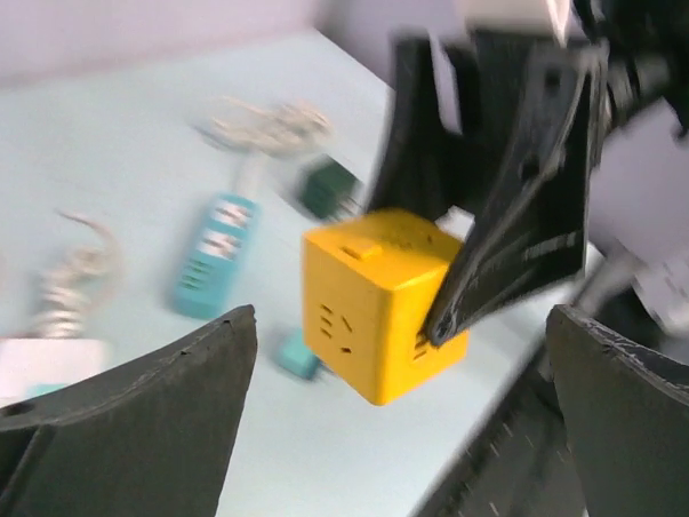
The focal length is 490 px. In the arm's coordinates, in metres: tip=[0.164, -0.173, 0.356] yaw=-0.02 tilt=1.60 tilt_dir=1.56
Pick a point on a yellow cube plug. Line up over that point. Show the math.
Yellow cube plug: at (376, 259)
Going straight down, the gripper lands: below the image
Error right in the image ≈ -0.002 m
Error up in the image ≈ 0.044 m
Image right, in the arm's axes = (cos(yaw), sin(yaw)) = (cos(-0.02), sin(-0.02)) = (1.000, -0.020)
Image up, in the arm's axes = (-sin(yaw), cos(yaw)) = (0.020, 1.000)
Move = error right * image right + error up * image up = -0.002 * (1.000, -0.020) + 0.044 * (0.020, 1.000) = (-0.001, 0.044) m
New position = tip + move = (0.164, -0.173) + (-0.001, 0.044) = (0.163, -0.129) m
Length of the move = sqrt((-0.001)^2 + 0.044^2) = 0.044 m
Lined up to begin with (within 0.02 m)? 0.044 >= 0.02, so no
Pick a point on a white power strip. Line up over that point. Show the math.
White power strip: at (37, 365)
Going straight down, the gripper lands: below the image
Error right in the image ≈ -0.204 m
Error up in the image ≈ 0.113 m
Image right, in the arm's axes = (cos(yaw), sin(yaw)) = (cos(-0.02), sin(-0.02)) = (1.000, -0.020)
Image up, in the arm's axes = (-sin(yaw), cos(yaw)) = (0.020, 1.000)
Move = error right * image right + error up * image up = -0.204 * (1.000, -0.020) + 0.113 * (0.020, 1.000) = (-0.202, 0.117) m
New position = tip + move = (0.164, -0.173) + (-0.202, 0.117) = (-0.038, -0.056) m
Length of the move = sqrt((-0.202)^2 + 0.117^2) = 0.233 m
Lined up to begin with (within 0.02 m)? 0.233 >= 0.02, so no
